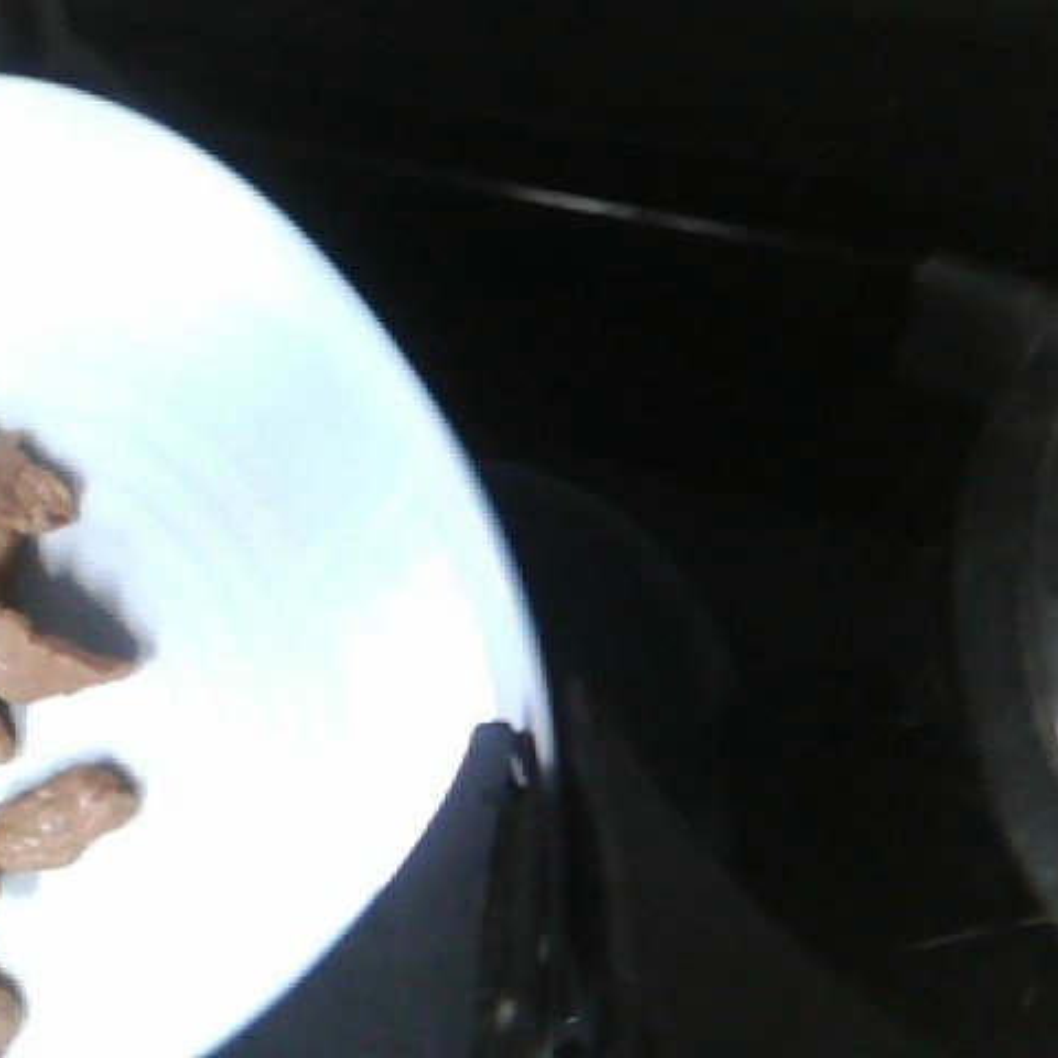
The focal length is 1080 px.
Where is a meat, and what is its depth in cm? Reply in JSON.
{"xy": [47, 825], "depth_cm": 15.4}
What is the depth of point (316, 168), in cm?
25.8
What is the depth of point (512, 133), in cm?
24.7
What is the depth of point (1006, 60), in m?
0.227
